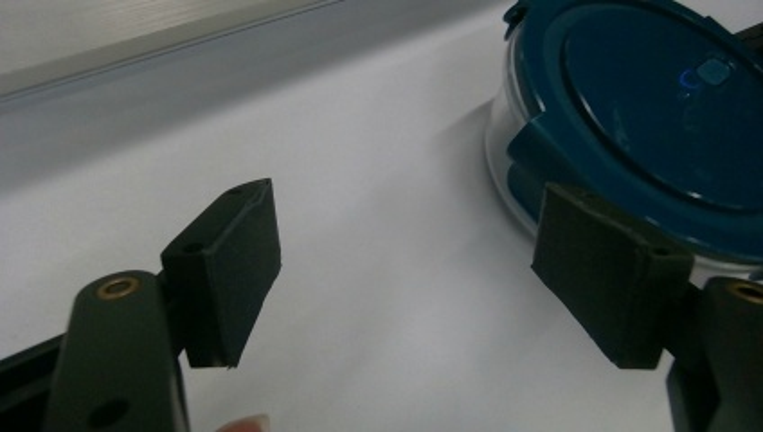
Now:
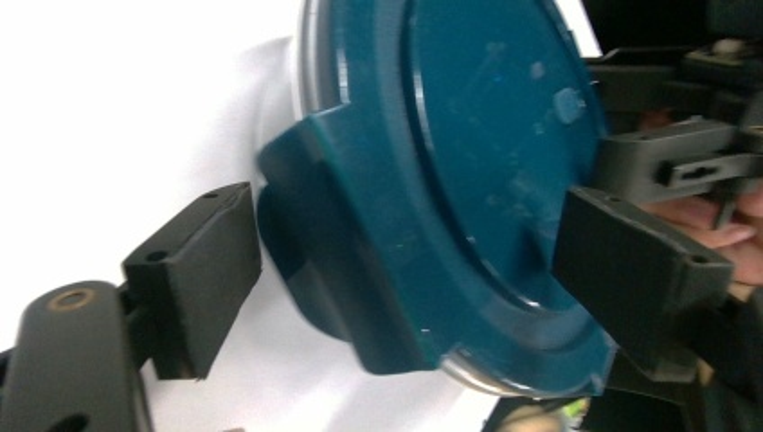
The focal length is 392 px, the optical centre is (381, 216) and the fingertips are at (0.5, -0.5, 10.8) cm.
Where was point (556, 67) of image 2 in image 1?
[695, 48]
